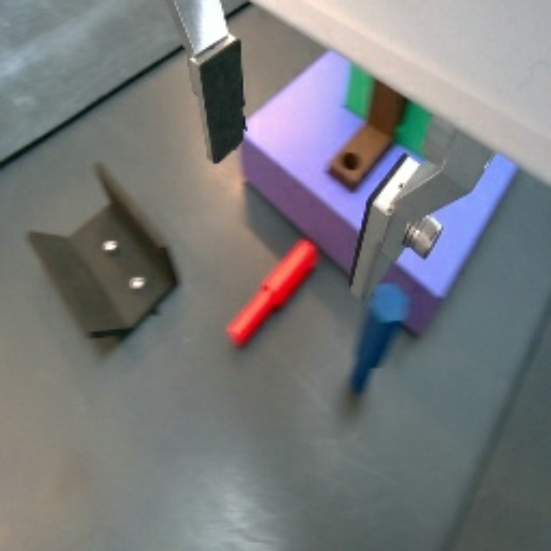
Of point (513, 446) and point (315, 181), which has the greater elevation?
point (315, 181)
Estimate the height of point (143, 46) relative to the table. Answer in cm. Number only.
2.0
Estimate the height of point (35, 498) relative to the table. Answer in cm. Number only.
0.0
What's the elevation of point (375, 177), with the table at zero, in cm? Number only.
5.4
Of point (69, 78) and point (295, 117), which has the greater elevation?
point (295, 117)
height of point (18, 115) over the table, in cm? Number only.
2.4
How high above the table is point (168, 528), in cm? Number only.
0.0
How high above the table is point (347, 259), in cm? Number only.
1.8
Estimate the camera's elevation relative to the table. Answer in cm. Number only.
27.6
